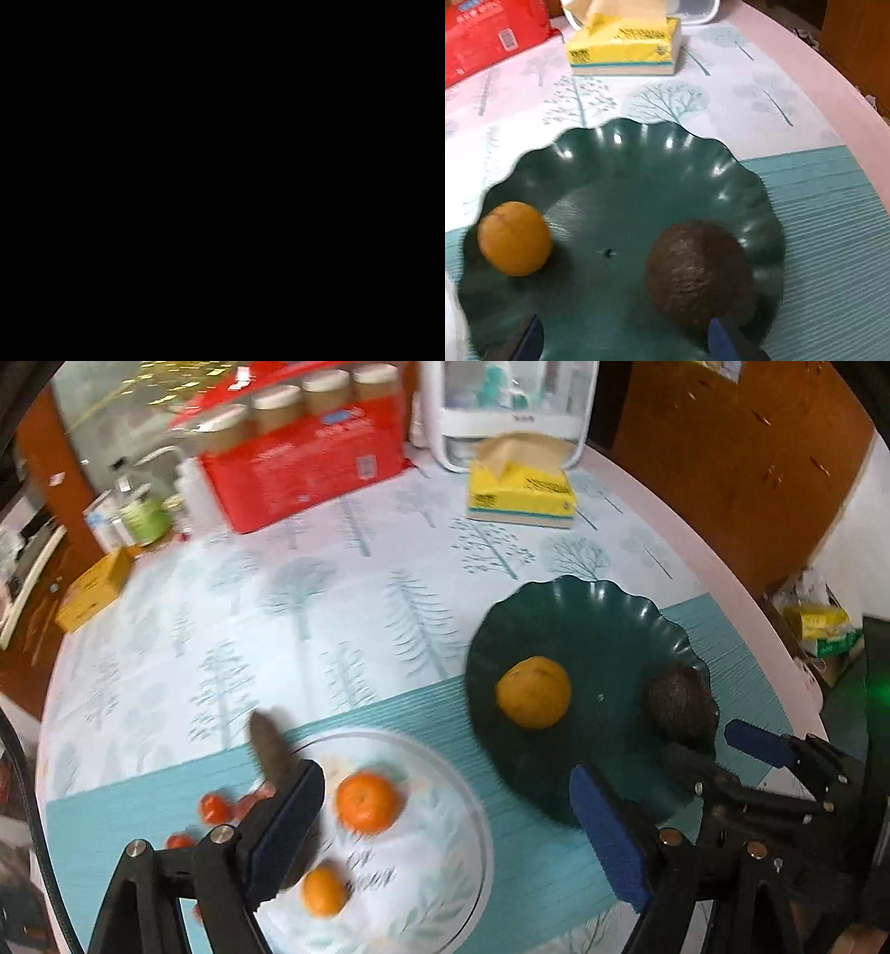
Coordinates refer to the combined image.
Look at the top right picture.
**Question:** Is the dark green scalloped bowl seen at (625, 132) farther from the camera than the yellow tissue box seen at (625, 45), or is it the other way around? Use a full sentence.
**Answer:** Between the dark green scalloped bowl seen at (625, 132) and the yellow tissue box seen at (625, 45), the object deeper in the scene is the yellow tissue box.

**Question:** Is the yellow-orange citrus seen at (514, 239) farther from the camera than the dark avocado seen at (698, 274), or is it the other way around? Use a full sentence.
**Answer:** Between the yellow-orange citrus seen at (514, 239) and the dark avocado seen at (698, 274), the object deeper in the scene is the yellow-orange citrus.

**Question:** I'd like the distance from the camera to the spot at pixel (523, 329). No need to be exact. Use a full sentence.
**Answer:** The distance from the camera to the spot at pixel (523, 329) is 9 centimetres.

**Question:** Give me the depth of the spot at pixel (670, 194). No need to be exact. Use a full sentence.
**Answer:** Relative to the camera, the spot at pixel (670, 194) sits at a depth of 24 centimetres.

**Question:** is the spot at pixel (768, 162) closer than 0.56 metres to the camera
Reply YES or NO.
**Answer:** YES

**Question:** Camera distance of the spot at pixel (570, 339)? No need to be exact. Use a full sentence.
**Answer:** The z-distance from the camera to the spot at pixel (570, 339) is 17 centimetres.

